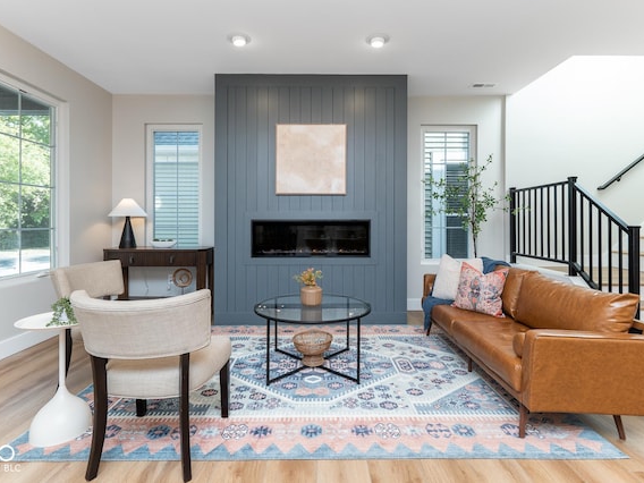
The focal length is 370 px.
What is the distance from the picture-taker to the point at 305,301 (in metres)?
2.94

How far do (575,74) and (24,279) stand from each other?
21.8 ft

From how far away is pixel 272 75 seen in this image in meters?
4.16

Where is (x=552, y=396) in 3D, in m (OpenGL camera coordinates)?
(1.16, -0.78, -1.86)

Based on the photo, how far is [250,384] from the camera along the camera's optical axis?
8.51 ft

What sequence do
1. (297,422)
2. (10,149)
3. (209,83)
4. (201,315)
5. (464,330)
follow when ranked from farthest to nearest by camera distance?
(209,83)
(10,149)
(464,330)
(297,422)
(201,315)

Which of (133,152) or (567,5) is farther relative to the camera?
(133,152)

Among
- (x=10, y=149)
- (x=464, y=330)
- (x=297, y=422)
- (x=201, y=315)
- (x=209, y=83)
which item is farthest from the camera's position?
(x=209, y=83)

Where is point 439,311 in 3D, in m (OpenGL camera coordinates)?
(1.06, -0.63, -3.35)

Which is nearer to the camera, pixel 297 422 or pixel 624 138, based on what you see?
pixel 297 422

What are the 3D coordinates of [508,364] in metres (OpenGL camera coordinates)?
(1.04, -0.68, -2.06)

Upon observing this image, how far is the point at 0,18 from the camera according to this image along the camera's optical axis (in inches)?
118

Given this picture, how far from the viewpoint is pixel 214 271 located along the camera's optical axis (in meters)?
4.20

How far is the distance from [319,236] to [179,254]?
165cm

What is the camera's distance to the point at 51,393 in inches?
97.6

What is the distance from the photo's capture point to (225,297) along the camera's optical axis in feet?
13.8

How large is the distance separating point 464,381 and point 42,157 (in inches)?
175

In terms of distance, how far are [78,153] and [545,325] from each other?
15.9 feet

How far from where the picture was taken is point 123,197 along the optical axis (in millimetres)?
4877

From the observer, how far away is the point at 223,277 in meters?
4.20

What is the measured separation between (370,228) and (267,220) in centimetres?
119

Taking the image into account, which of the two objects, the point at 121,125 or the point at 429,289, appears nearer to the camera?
the point at 429,289

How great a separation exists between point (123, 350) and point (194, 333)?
0.95ft
